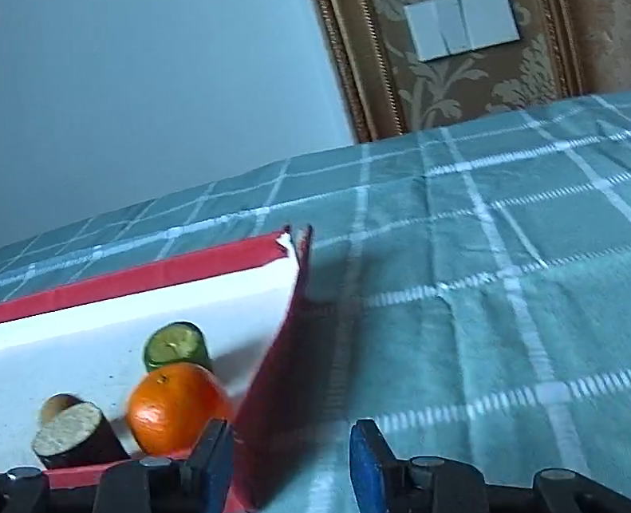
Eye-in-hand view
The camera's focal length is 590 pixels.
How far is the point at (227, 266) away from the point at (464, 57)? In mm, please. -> About 658 mm
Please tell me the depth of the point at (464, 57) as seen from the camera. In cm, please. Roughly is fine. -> About 87 cm
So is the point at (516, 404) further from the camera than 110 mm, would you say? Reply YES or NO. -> YES
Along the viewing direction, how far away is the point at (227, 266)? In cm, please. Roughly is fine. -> About 37 cm
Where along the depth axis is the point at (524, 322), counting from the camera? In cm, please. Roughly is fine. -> About 26 cm
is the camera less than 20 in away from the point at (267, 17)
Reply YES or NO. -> NO
